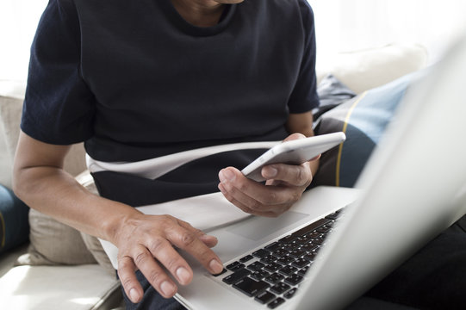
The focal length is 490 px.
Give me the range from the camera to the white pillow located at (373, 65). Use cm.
about 152.6 cm
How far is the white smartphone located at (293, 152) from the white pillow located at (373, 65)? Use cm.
about 101.7 cm
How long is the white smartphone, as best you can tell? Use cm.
about 13.7 cm
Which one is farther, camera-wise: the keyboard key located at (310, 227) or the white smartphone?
the keyboard key
